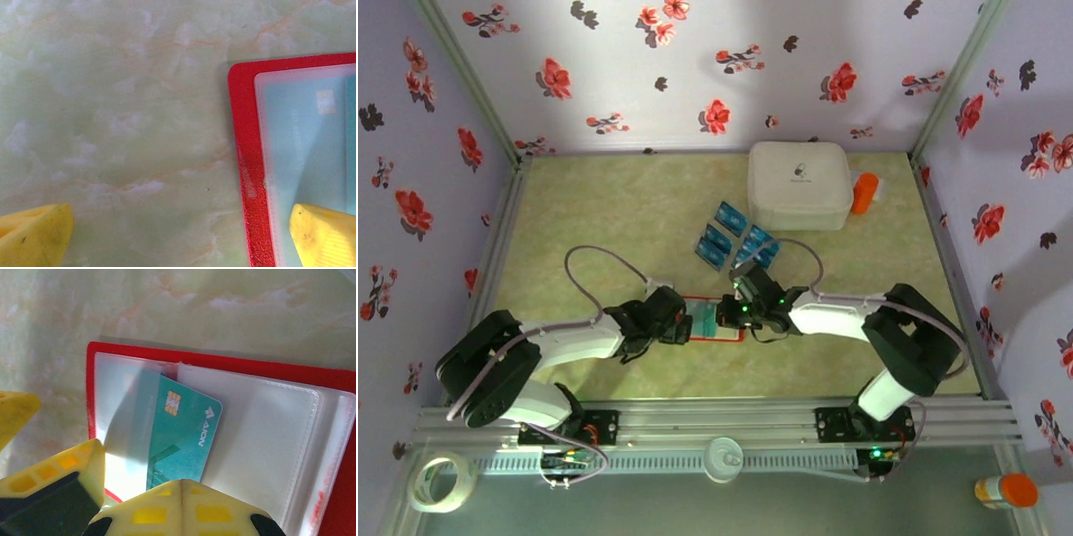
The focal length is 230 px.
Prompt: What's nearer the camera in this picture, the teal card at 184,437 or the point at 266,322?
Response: the point at 266,322

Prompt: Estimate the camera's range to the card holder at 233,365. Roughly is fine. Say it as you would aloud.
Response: ten centimetres

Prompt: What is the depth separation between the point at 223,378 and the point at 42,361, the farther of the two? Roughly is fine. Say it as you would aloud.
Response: ten centimetres

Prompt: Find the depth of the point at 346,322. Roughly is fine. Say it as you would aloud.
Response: eight centimetres

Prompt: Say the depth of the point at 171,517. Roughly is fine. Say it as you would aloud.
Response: six centimetres

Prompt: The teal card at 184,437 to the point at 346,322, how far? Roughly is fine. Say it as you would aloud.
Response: eight centimetres

